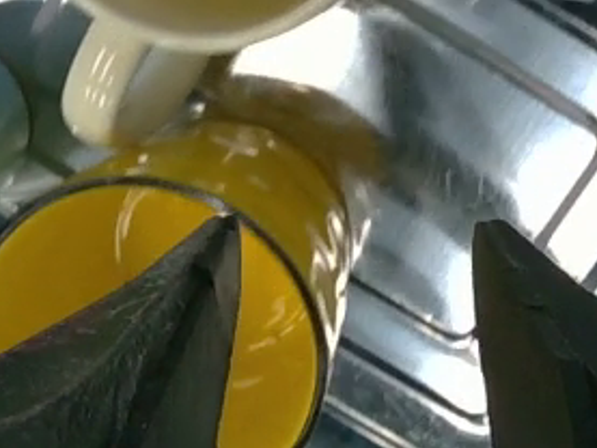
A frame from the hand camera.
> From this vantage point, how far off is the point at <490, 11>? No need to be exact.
Roughly 0.25 meters.
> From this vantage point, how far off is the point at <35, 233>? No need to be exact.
Roughly 0.21 meters.
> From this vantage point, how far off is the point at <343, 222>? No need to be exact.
Roughly 0.26 meters.
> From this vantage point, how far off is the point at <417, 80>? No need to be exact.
Roughly 0.26 meters.
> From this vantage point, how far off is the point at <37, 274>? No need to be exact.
Roughly 0.23 meters.
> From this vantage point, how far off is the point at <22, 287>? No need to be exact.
Roughly 0.23 meters.
